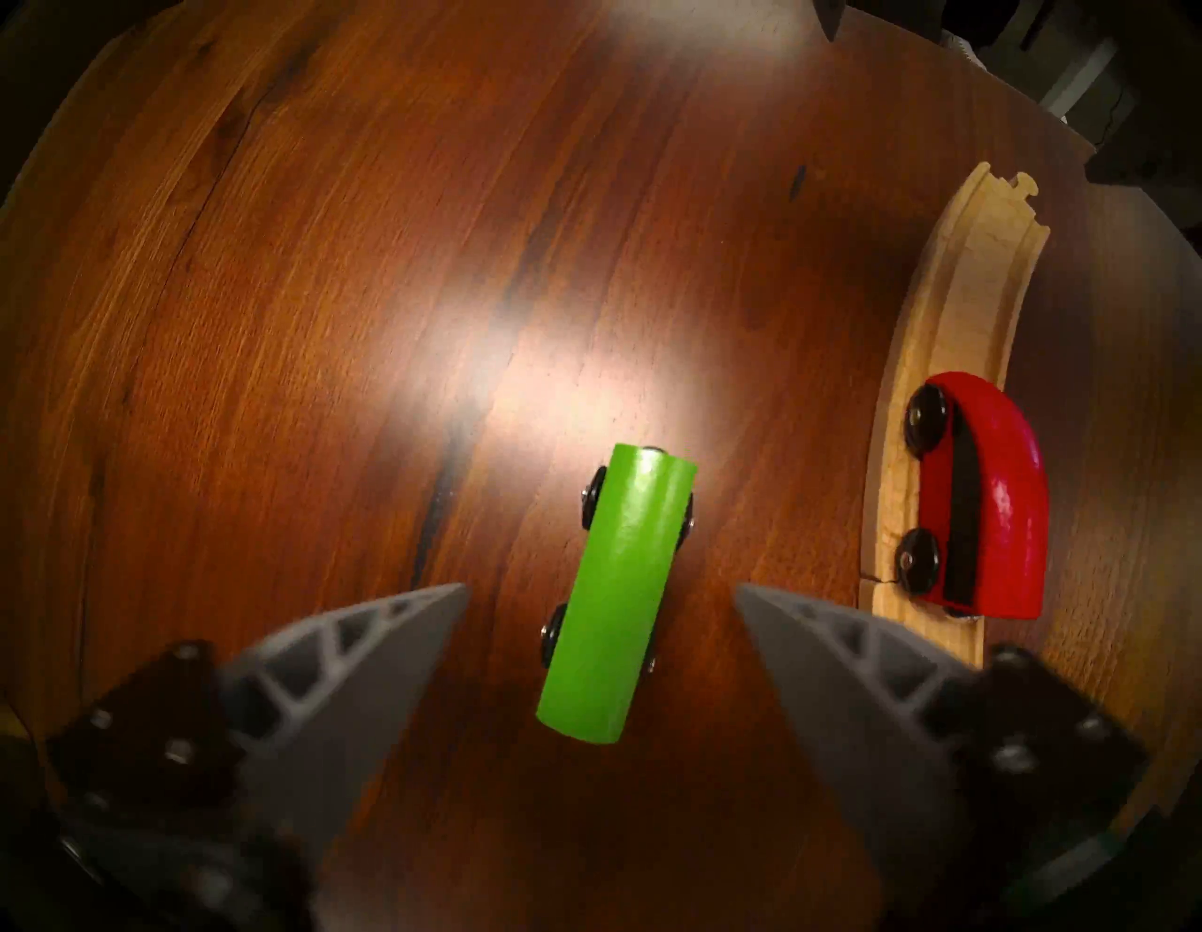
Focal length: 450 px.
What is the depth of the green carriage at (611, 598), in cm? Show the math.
True span ≈ 7.0 cm
Endpoints: (571, 737), (656, 448)
Span in pixels = √((656 - 571)² + (737 - 448)²) = 301 px
Distance = focal length · true span / span in pixels = 450 · 7.0 / 301 = 10.5 cm
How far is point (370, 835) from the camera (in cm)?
13.7
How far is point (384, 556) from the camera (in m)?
0.147
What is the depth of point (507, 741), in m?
0.139
